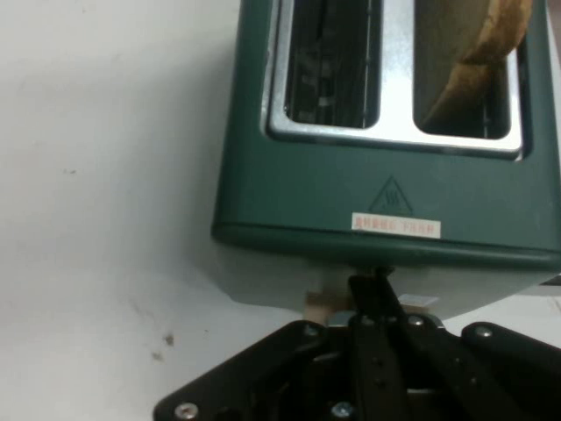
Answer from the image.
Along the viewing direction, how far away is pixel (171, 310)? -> I'd estimate 33.5 centimeters.
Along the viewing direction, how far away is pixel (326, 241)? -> I'd estimate 18.7 centimeters.
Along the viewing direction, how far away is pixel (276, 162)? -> I'd estimate 19.3 centimeters.
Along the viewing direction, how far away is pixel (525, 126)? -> I'd estimate 20.1 centimeters.
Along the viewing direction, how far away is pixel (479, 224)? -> I'd estimate 18.9 centimeters.
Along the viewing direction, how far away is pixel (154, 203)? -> I'd estimate 35.6 centimeters.
